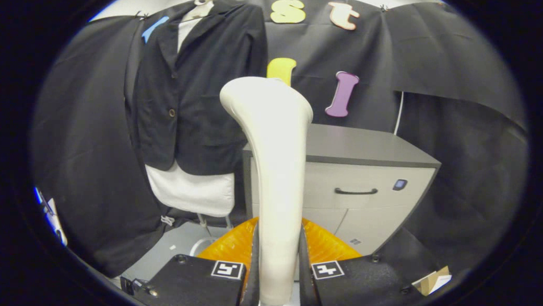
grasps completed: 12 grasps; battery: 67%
What's the range from the camera to the surface at (338, 105)? Report lengths in inches. Answer in a sentence.
It's roughly 35.5 inches from the lens.
From where this photo was taken, how far away is the cabinet at (361, 170)? Report lengths in inches. Answer in a sentence.
It's 14.6 inches away.
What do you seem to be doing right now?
Holding up a long white object
12 inches — is the surface at (404, 104) closer than that to the camera?
nope
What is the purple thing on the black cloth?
A letter shape, like an I
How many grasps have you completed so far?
12 grasps
camera to the jacket at (194, 91) distance pls
Report lengths in inches. Tell me briefly.
Estimated at 16.8 inches.
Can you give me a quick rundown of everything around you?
A long white object with a rounded, wider top stands upright between the gripper's jaws, with orange pieces on either side. Behind it are a dark jacket hanging over a white chair and a light-coloured cabinet with a grey top. Black cloth covers the background, with colourful letter shapes on it.
